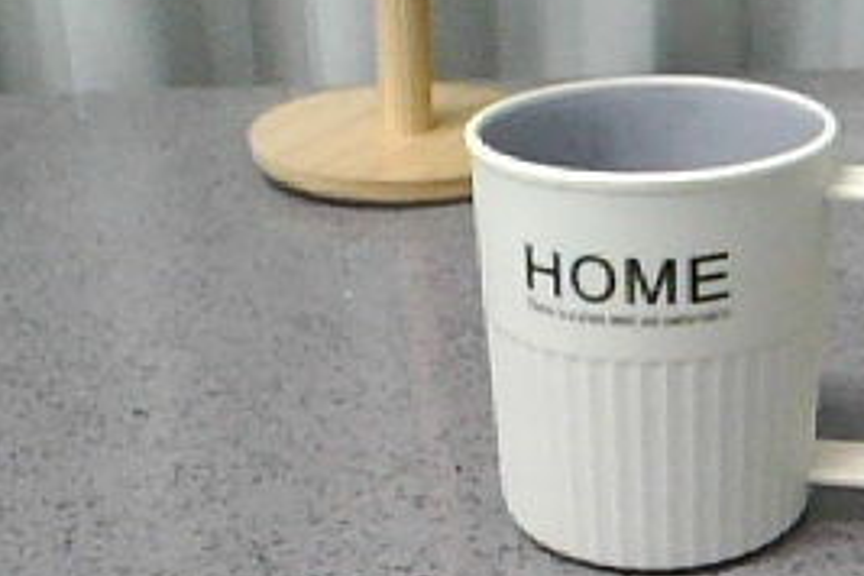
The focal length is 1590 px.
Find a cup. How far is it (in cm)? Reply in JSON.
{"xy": [655, 205], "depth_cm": 32.3}
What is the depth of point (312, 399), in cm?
45.3
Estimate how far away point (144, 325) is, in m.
0.504
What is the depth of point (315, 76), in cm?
79.2
